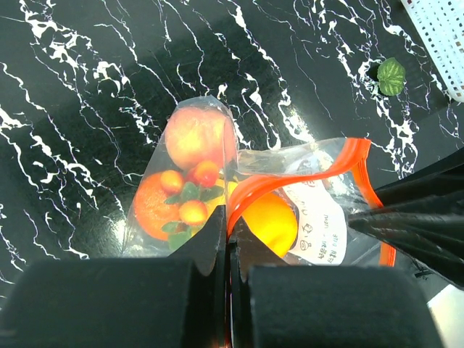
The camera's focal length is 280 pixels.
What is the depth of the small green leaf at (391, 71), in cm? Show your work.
Real span ≈ 5.5 cm
Endpoints: (391, 57), (391, 96)
Apparent span = 96 - 57 = 39 px
Depth = focal length * real span / apparent span = 280 * 5.5 / 39 = 39.5 cm
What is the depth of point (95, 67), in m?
0.349
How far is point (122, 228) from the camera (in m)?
0.361
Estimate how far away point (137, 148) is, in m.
0.362
